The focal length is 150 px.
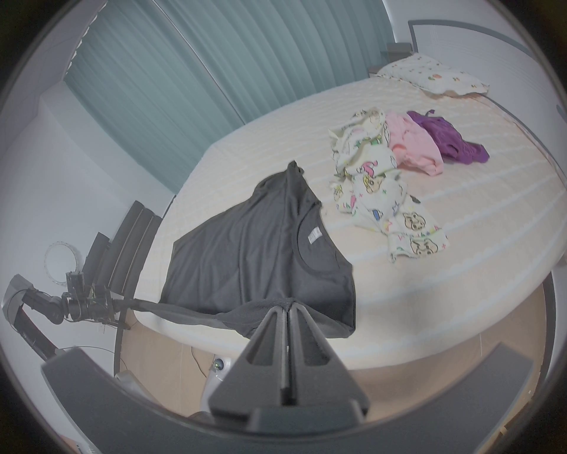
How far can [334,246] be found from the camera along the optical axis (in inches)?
11.11

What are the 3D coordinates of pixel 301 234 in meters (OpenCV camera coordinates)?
(0.041, 0.016, 0.329)

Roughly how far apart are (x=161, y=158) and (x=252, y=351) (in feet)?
8.453

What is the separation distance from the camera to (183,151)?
1.671 m

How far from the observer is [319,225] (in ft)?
1.034

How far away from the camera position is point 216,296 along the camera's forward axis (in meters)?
0.327

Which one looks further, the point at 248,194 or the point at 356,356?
the point at 248,194

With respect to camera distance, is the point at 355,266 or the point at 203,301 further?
the point at 203,301

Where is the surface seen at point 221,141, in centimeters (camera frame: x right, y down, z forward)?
(-52.7, -73.7, 116.5)

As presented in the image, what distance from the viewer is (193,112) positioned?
1.280 metres

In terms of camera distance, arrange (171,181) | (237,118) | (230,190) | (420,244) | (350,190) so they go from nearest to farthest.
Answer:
(420,244) < (350,190) < (230,190) < (237,118) < (171,181)

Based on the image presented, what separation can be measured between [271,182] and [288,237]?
0.198m

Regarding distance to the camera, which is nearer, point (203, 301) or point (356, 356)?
point (356, 356)

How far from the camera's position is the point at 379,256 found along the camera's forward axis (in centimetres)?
24.0

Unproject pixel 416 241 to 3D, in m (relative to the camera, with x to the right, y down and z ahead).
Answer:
(0.232, 0.025, 0.213)

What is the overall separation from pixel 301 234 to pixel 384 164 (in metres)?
0.218

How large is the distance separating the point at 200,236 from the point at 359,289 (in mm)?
489

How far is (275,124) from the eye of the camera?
809 millimetres

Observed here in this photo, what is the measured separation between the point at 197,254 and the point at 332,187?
44.2 cm

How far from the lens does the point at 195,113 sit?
1.290 metres

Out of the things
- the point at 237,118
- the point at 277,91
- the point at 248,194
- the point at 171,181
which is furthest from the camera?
the point at 171,181

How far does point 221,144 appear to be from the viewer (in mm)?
1120

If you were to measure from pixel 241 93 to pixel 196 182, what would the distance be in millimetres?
1055
